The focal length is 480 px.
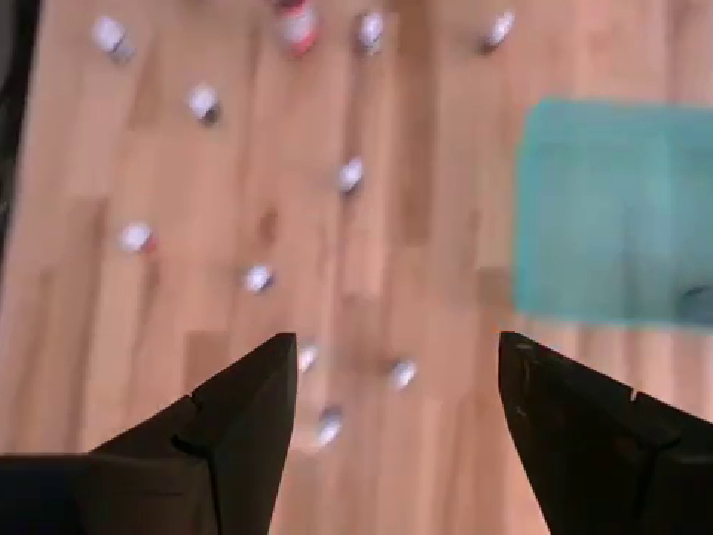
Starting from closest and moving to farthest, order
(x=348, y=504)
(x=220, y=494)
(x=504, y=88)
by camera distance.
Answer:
(x=220, y=494) < (x=348, y=504) < (x=504, y=88)

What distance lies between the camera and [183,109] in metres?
0.471

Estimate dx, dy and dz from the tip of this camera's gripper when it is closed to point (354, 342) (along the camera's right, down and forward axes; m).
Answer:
(-0.012, 0.051, 0.338)

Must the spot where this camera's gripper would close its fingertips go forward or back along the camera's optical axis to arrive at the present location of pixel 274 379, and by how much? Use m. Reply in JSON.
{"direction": "back", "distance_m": 0.027}

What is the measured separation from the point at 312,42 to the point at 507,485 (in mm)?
459

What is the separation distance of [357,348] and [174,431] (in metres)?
0.390

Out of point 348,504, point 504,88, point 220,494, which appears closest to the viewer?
point 220,494

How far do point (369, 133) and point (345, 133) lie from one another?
2.3cm

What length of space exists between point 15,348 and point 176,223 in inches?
7.68

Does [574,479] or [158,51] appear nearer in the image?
[574,479]

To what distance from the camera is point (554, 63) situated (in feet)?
1.536

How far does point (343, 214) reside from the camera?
1.489ft

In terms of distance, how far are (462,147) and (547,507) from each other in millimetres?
414

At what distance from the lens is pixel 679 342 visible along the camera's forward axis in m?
0.431

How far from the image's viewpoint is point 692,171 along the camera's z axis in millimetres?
451

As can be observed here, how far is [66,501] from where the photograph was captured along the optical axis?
0.113 feet

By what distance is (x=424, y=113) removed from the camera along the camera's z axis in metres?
0.465

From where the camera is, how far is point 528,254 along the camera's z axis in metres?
0.445

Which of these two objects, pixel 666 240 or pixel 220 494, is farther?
pixel 666 240

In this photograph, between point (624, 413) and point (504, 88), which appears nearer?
point (624, 413)

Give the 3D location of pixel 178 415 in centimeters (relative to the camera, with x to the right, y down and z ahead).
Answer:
(-2.5, 2.1, 6.6)

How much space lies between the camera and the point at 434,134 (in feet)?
1.515

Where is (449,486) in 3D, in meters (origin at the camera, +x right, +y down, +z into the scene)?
(0.084, 0.198, 0.431)

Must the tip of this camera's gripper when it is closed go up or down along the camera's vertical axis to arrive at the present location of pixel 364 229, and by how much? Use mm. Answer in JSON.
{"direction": "up", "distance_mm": 54}

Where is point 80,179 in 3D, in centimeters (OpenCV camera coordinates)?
(-27.3, -8.8, 47.3)

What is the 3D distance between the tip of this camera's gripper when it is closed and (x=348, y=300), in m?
0.336

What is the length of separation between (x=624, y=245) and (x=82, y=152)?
52.9cm
